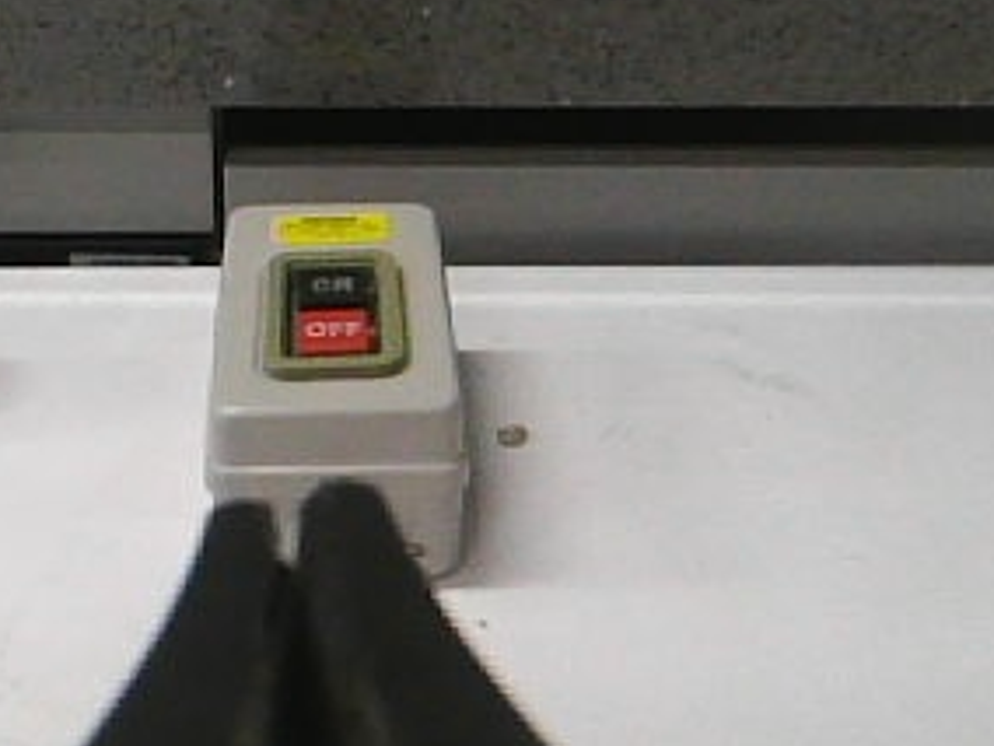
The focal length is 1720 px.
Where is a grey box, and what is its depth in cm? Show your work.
Pixel: (337, 418)
Edges: (211, 392), (463, 392)
Apparent span = 463 - 211 = 252 px
Actual span ≈ 5.6 cm
Depth = focal length * actual span / apparent span = 1720 * 5.6 / 252 = 38.2 cm
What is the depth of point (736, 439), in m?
0.448
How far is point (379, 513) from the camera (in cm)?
10.7
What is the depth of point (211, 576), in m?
0.098
